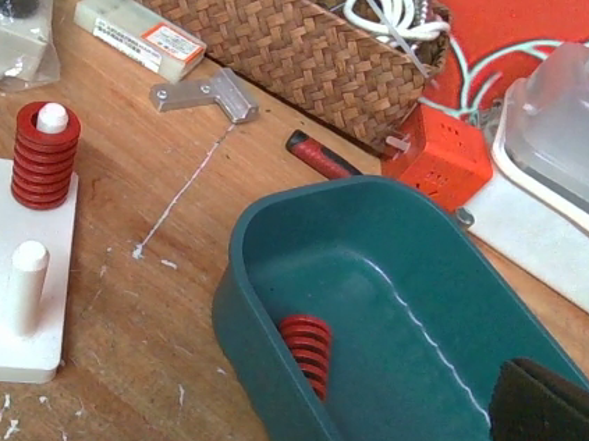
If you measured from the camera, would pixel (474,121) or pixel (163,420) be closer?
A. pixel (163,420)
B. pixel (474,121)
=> A. pixel (163,420)
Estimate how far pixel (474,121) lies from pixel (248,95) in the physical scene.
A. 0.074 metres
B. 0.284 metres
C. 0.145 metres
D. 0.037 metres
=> B. 0.284 metres
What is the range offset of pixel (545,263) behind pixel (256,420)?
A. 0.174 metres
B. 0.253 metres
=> A. 0.174 metres
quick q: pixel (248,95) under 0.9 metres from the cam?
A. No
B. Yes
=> B. Yes
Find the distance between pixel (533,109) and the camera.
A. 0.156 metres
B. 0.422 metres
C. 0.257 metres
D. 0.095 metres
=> B. 0.422 metres
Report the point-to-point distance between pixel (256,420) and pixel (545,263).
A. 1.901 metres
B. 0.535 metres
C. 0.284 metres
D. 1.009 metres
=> C. 0.284 metres
